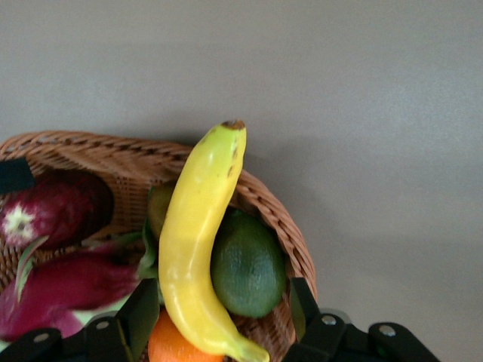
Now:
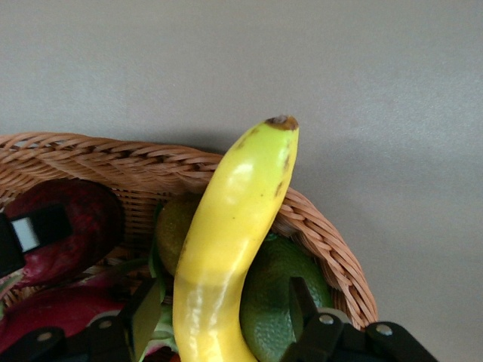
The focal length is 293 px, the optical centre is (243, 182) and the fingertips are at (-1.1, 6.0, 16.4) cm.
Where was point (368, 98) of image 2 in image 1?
[318, 104]
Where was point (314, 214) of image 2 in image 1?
[266, 194]
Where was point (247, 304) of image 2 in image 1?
[218, 263]
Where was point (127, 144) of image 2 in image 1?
[126, 140]
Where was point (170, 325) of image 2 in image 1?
[157, 278]
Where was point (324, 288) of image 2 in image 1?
[276, 252]
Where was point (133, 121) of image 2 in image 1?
[131, 121]
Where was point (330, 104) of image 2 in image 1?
[288, 108]
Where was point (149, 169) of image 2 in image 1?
[142, 159]
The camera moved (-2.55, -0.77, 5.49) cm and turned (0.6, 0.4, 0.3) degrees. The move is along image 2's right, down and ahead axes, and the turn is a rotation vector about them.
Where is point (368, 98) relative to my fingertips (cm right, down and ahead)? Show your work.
Match in image 1: (318, 104)
Lens distortion: small
Without the rotation = (318, 104) rotated by (-0.6, -0.4, -0.3) degrees = (315, 107)
Parallax in x = 315 - 368 = -53 px
Pixels from centre = 315 - 243 = 72 px
Depth = (focal length * move right - pixels from centre * move ahead) / parallax = (293 * (-2.55) - 72 * 5.49) / (-53) = (-747.15 - 395.28) / (-53) = -1142.43 / (-53) = 21.6 cm
Right of the camera = (x - centre x) * depth / focal length = (368 - 243) * 21.6 / 293 = 9.2 cm
Down from the camera = (y - centre y) * depth / focal length = (98 - 182) * 21.6 / 293 = -6.2 cm
From the fingertips = (right, down, depth) - fingertips = (9.2, -6.2, 21.6) - (-1.1, 6.0, 16.4) = (10.3, -12.2, 5.2) cm
Is that point where the fingertips would close? no
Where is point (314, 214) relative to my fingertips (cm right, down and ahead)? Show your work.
Match in image 1: (266, 194)
Lens distortion: small
Without the rotation = (266, 194) rotated by (-0.6, -0.4, -0.3) degrees = (264, 197)
Parallax in x = 264 - 314 = -50 px
Pixels from centre = 264 - 243 = 21 px
Depth = (focal length * move right - pixels from centre * move ahead) / parallax = (293 * (-2.55) - 21 * 5.49) / (-50) = (-747.15 - 115.29) / (-50) = -862.44 / (-50) = 17.2 cm
Right of the camera = (x - centre x) * depth / focal length = (314 - 243) * 17.2 / 293 = 4.2 cm
Down from the camera = (y - centre y) * depth / focal length = (214 - 182) * 17.2 / 293 = 1.9 cm
From the fingertips = (right, down, depth) - fingertips = (4.2, 1.9, 17.2) - (-1.1, 6.0, 16.4) = (5.3, -4.1, 0.8) cm
Is that point where the fingertips would close? no
